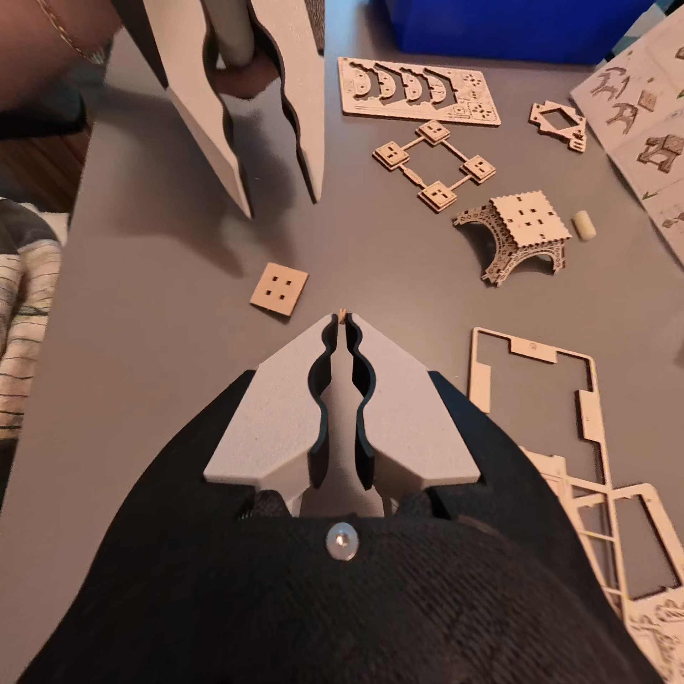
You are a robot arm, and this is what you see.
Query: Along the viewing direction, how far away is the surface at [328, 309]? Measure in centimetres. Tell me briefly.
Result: About 20 cm from the camera.
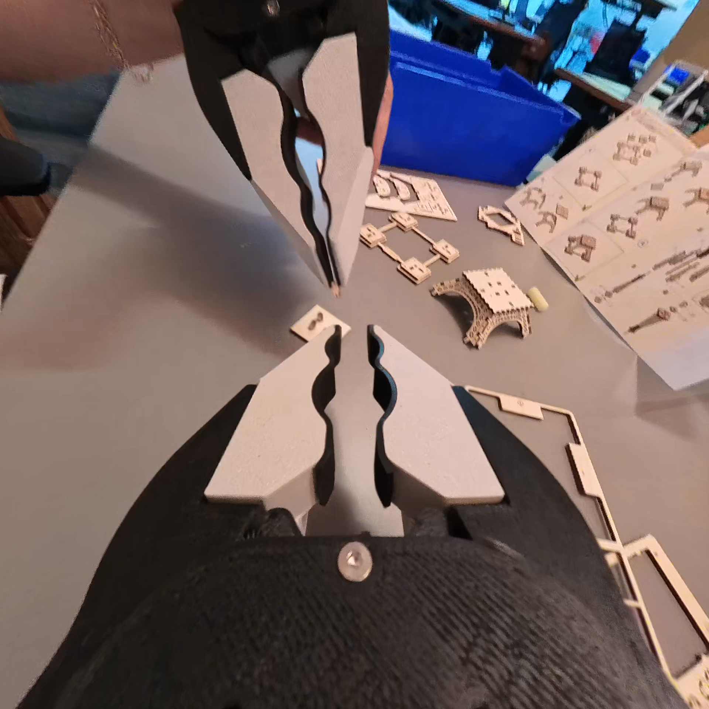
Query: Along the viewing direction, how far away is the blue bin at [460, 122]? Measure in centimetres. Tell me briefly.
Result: About 37 cm from the camera.
